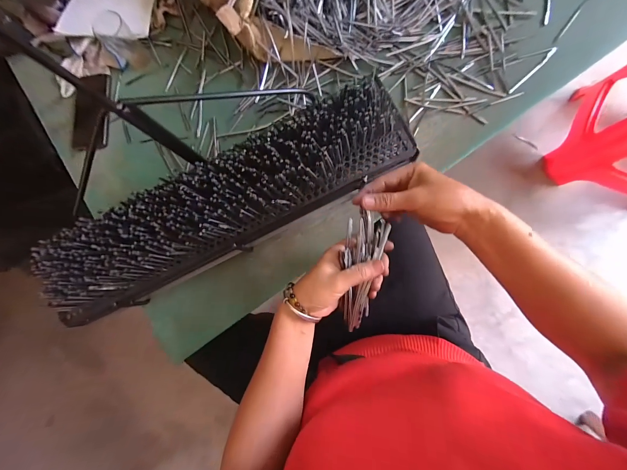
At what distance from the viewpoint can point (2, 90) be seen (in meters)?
0.841

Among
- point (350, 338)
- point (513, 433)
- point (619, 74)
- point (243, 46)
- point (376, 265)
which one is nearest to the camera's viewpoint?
point (513, 433)

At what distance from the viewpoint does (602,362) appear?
0.264m

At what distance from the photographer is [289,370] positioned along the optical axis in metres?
0.320

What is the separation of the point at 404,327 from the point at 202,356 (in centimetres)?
38.3

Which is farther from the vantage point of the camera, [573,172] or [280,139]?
[573,172]

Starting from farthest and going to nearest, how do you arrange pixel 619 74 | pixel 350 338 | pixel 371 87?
pixel 619 74
pixel 350 338
pixel 371 87

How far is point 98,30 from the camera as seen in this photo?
495 mm

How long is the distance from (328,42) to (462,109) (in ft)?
0.861

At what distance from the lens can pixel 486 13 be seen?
0.468 m

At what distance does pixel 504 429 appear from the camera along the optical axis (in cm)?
20.4

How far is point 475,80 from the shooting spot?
1.507 ft

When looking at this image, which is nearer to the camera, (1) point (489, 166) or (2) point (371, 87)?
(2) point (371, 87)

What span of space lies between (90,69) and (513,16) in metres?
0.848

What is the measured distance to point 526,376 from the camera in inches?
38.71

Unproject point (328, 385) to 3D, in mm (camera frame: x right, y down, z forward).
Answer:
(19, 191, 335)

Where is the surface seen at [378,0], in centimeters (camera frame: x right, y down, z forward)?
(11.9, -42.6, 48.0)

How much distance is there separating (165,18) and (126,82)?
0.524 feet

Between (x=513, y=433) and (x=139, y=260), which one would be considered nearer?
(x=513, y=433)

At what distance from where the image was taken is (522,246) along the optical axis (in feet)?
0.879

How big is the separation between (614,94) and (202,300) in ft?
5.838

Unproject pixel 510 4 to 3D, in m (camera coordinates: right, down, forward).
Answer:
(0.352, -0.412, 0.472)

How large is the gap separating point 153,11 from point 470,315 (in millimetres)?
1286
